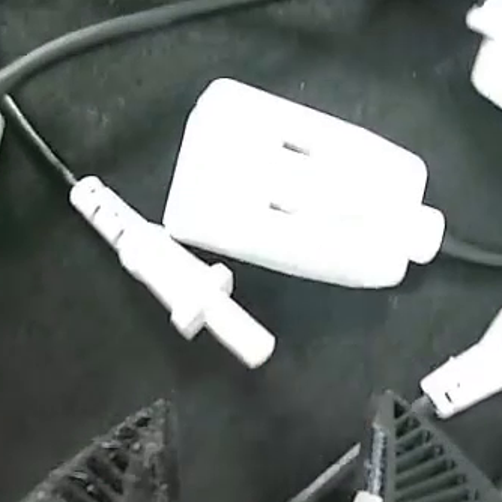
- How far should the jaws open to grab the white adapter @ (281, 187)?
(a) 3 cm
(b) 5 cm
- a
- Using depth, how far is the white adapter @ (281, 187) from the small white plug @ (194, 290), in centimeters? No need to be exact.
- 3 cm
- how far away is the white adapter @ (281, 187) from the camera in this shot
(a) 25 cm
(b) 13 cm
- b
